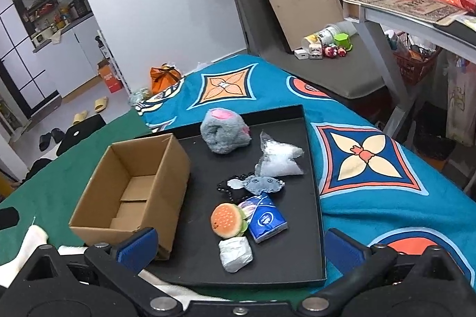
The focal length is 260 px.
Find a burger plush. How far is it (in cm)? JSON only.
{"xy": [227, 220], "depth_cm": 36.7}
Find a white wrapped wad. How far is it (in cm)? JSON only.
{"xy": [235, 254], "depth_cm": 33.3}
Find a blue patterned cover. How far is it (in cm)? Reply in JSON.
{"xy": [389, 181], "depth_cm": 37.3}
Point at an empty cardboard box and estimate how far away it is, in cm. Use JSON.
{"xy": [136, 195], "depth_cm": 48.4}
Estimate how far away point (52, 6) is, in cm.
188.7
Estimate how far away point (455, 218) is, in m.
0.286
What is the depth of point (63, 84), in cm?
222.9
